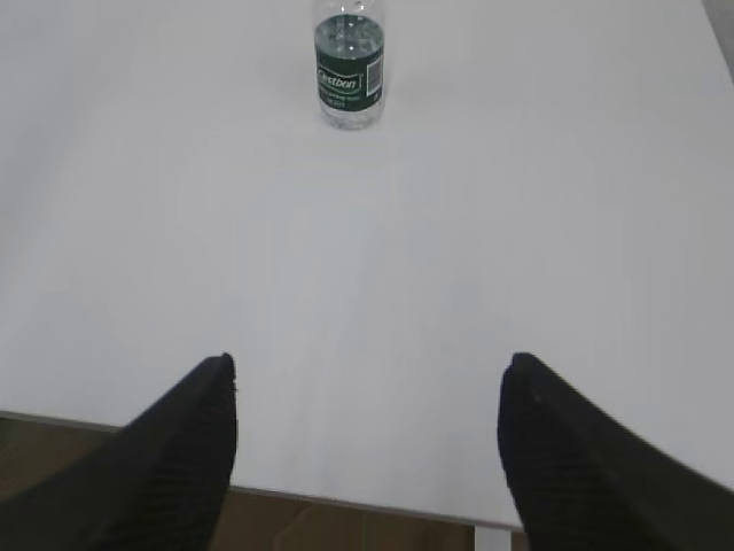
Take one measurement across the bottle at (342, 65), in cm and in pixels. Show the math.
Physical span: about 5.7 cm
Edge pixels: (315, 65), (384, 65)
Span in pixels = 384 - 315 = 69 px
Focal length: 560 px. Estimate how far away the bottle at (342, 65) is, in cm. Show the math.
Depth = focal length * physical span / span in pixels = 560 * 5.7 / 69 = 46.3 cm
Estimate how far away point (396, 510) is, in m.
0.331
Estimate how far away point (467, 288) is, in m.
0.413
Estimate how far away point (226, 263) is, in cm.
42.4
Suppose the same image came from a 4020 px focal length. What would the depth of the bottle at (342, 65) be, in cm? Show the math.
Depth = focal length * physical span / span in pixels = 4020 * 5.7 / 69 = 332.1 cm
